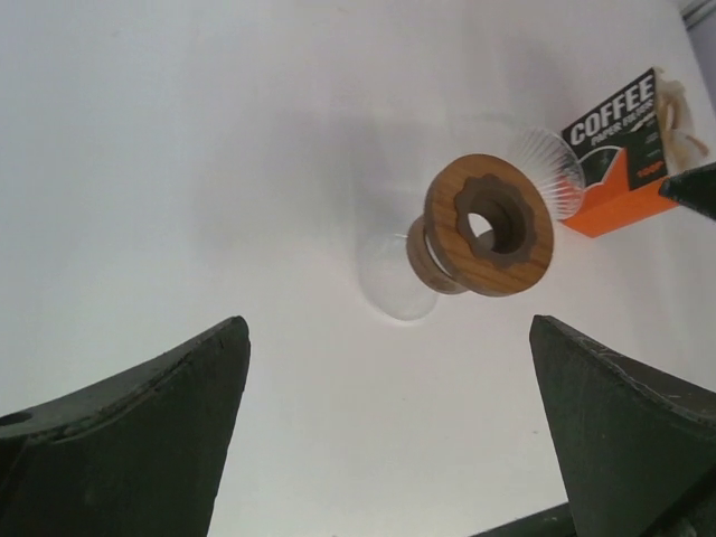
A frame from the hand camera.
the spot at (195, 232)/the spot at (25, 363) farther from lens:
the spot at (195, 232)
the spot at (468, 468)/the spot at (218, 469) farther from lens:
the spot at (468, 468)
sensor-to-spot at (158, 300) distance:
364 mm
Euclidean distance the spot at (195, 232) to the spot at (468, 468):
305 mm
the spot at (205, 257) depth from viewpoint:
384 mm
